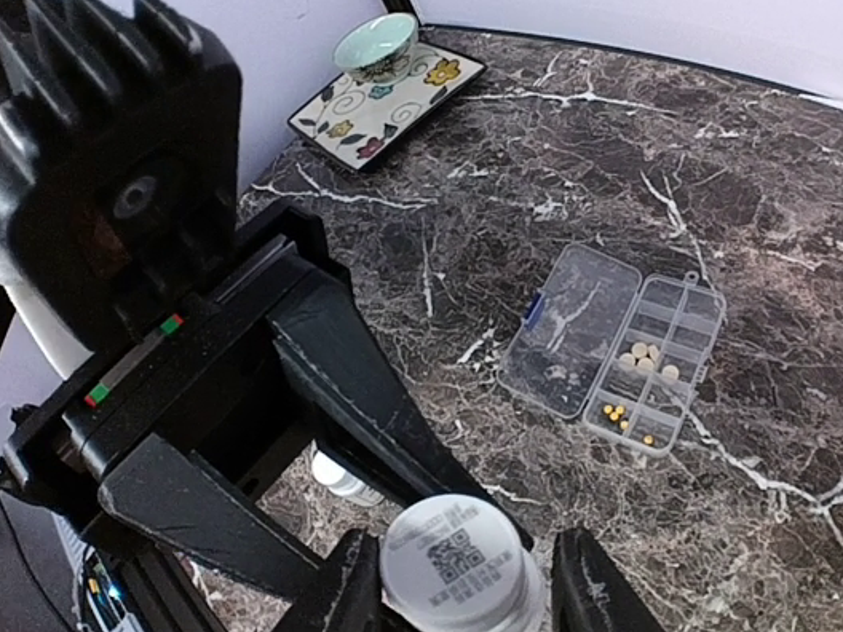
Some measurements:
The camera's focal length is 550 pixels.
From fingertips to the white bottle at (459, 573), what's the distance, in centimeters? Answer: 0.8 cm.
